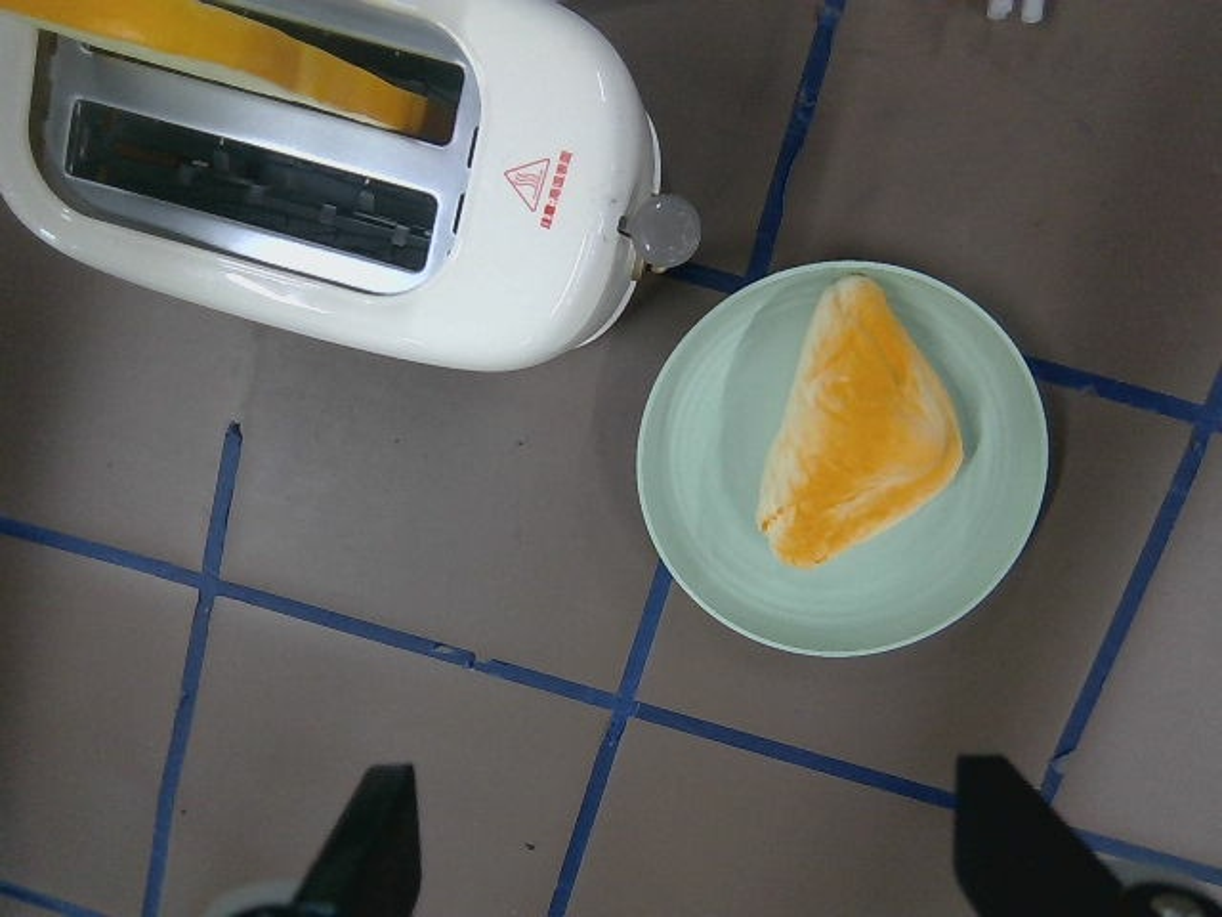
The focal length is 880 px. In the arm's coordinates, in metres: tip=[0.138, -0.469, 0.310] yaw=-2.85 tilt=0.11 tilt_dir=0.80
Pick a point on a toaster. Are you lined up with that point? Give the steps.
Toaster: at (482, 243)
Spot straight below the gripper: (692, 487)
Offset right in the picture ≈ -0.068 m
Offset up in the picture ≈ 0.110 m
Picture right, in the arm's axes = (cos(yaw), sin(yaw)) = (cos(-2.85), sin(-2.85)) = (-0.958, -0.287)
Picture up, in the arm's axes = (-sin(yaw), cos(yaw)) = (0.287, -0.958)
Move = offset right × picture right + offset up × picture up = -0.068 × (-0.958, -0.287) + 0.110 × (0.287, -0.958) = (0.097, -0.086) m
Goal = tip + move = (0.138, -0.469) + (0.097, -0.086) = (0.235, -0.555) m
Length of the move = √(0.097² + (-0.086)²) = 0.130 m
Lined up (within 0.02 m)? 0.130 ≥ 0.02, so no
